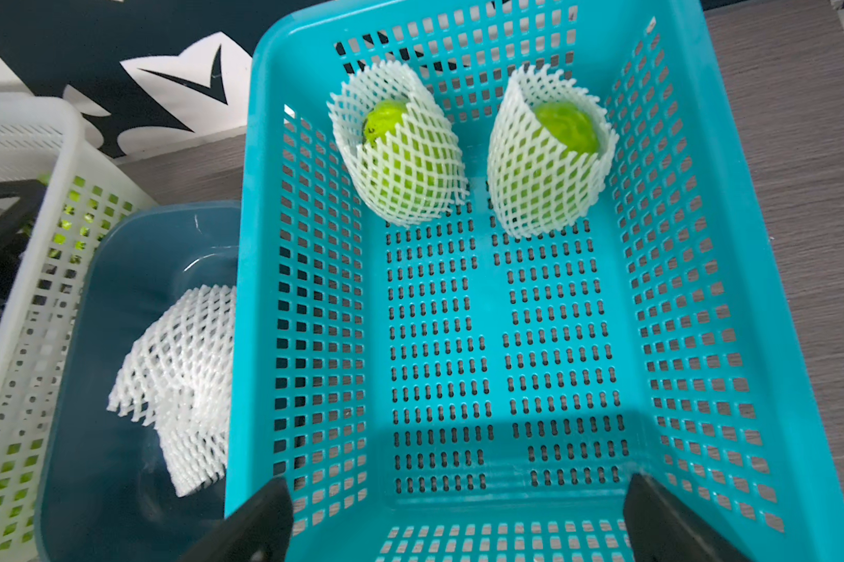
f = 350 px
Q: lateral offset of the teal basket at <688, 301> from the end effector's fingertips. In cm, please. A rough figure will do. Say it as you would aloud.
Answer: Right: twelve centimetres.
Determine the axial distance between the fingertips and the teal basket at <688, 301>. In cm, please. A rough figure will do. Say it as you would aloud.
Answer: Ten centimetres.
